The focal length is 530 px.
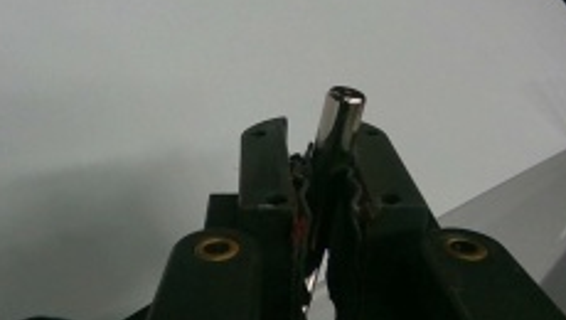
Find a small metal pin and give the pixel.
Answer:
[340, 114]

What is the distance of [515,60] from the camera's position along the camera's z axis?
13.84 inches

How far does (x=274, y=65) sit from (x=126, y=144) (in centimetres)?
7.2

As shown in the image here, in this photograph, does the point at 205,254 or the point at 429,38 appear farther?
the point at 429,38

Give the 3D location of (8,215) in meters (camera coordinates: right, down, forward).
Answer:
(-0.055, 0.011, 0.104)

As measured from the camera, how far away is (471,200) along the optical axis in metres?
0.218

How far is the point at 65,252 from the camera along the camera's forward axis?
10.7 cm

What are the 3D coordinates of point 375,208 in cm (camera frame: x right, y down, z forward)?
(1.3, 0.7, 7.7)

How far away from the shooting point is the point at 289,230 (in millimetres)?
78

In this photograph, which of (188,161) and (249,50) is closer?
(188,161)

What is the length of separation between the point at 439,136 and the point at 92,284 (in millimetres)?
166

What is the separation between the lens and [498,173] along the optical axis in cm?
24.6

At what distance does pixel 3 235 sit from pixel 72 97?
0.132ft

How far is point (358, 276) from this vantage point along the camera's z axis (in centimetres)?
7.9

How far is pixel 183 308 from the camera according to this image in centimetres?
5.9

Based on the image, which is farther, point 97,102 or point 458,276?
point 97,102

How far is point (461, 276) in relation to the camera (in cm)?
6.5
